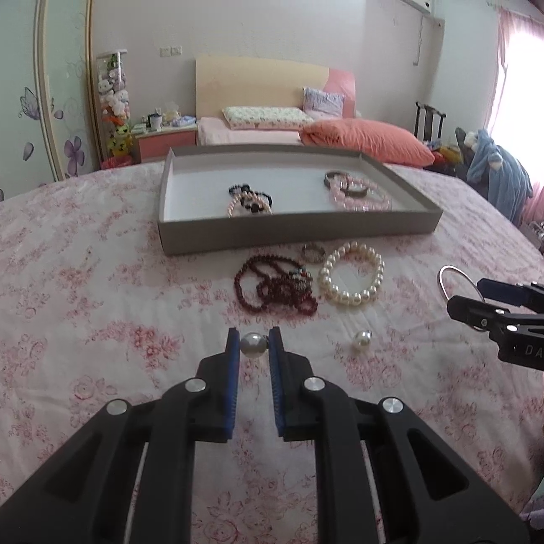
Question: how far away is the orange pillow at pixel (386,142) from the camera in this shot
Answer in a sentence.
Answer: The camera is 110.5 cm from the orange pillow at pixel (386,142).

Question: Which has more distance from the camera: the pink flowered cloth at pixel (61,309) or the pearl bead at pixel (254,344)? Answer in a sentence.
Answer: The more distant is the pink flowered cloth.

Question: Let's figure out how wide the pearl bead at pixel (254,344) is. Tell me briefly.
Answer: 1.3 cm wide.

